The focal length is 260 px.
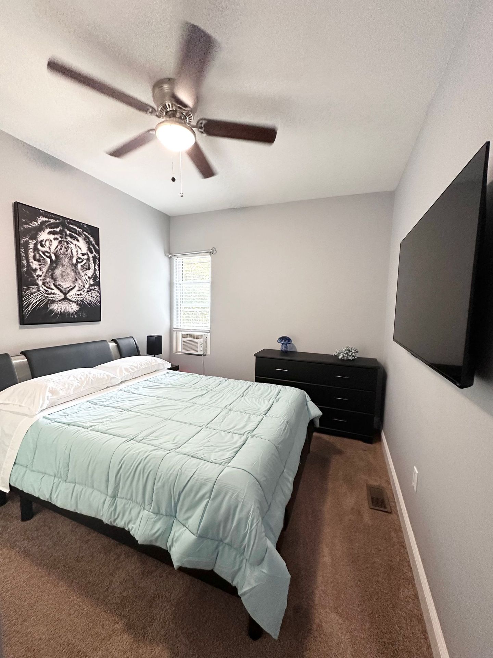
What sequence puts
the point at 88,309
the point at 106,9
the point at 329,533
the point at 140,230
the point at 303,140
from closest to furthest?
the point at 106,9, the point at 329,533, the point at 303,140, the point at 88,309, the point at 140,230

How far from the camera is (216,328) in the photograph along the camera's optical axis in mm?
4008

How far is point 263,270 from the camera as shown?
366 cm

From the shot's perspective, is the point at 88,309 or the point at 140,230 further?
the point at 140,230

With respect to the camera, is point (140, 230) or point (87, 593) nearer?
point (87, 593)

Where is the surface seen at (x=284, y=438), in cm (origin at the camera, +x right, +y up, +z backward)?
(24, -69, -163)

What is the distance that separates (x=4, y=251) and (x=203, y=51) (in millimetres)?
2160

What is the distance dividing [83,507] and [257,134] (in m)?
2.44

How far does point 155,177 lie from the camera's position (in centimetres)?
284

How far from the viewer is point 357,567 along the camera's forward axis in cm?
147

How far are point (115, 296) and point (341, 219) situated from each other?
3.00m

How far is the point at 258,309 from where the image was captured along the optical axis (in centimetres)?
373

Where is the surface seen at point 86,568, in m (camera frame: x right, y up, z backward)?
(-0.90, -1.34, -1.45)

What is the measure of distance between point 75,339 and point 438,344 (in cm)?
319

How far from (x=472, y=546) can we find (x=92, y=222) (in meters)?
3.79

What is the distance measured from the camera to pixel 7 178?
2.19 metres

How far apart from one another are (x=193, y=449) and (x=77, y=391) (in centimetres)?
136

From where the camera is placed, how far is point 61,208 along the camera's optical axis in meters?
2.61

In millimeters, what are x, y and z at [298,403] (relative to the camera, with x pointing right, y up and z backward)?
(439, -632, -2178)

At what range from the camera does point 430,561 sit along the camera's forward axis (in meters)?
1.25

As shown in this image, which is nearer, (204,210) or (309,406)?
(309,406)

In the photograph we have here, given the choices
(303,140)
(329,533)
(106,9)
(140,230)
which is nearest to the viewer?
(106,9)

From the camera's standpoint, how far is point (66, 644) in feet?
3.67
